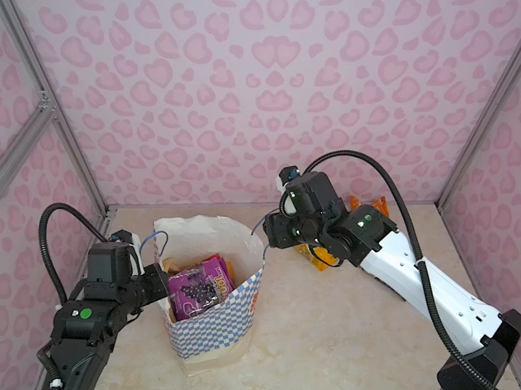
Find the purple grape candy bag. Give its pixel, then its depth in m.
(191, 291), 0.796 m
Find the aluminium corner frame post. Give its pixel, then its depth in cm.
(7, 2), 75.7 cm
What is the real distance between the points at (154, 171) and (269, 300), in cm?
55.2
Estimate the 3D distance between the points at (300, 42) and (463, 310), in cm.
72.3
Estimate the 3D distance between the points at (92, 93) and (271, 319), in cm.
77.1
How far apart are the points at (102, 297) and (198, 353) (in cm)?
31.5
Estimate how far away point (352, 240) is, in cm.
50.9
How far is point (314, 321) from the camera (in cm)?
95.9
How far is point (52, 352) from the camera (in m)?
0.459
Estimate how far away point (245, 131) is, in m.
1.053
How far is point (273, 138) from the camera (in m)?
1.073
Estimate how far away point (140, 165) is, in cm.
113.0
